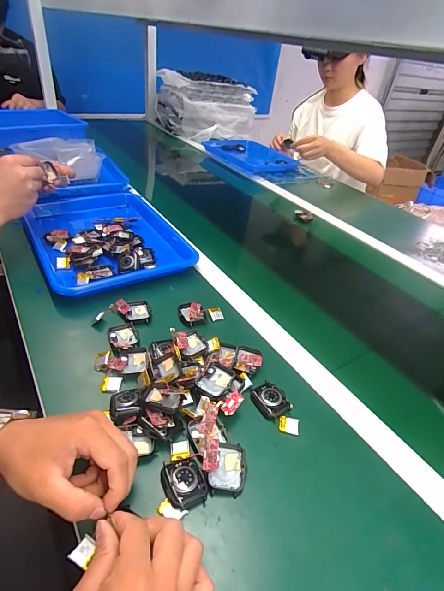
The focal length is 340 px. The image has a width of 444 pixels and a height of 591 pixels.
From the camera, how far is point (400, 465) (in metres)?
0.366

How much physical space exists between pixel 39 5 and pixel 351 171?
1148 millimetres

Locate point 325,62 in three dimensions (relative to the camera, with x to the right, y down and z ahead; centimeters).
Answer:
(33.5, -75.9, 109.6)

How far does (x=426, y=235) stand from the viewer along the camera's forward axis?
101.5 centimetres

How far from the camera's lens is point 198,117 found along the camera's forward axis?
1.354m

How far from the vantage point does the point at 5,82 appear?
1.340 meters

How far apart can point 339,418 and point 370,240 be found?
1.858 ft

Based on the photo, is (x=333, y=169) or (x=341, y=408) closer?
(x=341, y=408)

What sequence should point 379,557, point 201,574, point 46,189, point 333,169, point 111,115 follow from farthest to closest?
point 111,115 → point 333,169 → point 46,189 → point 379,557 → point 201,574

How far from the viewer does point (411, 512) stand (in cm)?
32.8

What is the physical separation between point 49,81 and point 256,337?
1418 millimetres

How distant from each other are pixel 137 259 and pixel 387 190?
7.700 feet

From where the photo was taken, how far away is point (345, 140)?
4.056 feet

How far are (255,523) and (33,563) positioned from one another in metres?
0.329

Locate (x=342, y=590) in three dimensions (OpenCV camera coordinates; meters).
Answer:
(0.099, 0.242, 0.277)

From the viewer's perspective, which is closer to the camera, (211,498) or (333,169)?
(211,498)

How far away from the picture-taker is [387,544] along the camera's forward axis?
0.998 ft

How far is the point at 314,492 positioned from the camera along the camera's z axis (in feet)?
1.097

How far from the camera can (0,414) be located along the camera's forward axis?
1.015 feet

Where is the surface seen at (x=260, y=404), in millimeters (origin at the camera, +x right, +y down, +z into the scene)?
(46, 131, 402)

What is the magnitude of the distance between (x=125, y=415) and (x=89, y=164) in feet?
2.243

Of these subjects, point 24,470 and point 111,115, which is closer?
point 24,470

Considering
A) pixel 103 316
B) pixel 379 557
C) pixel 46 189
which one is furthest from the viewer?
pixel 46 189
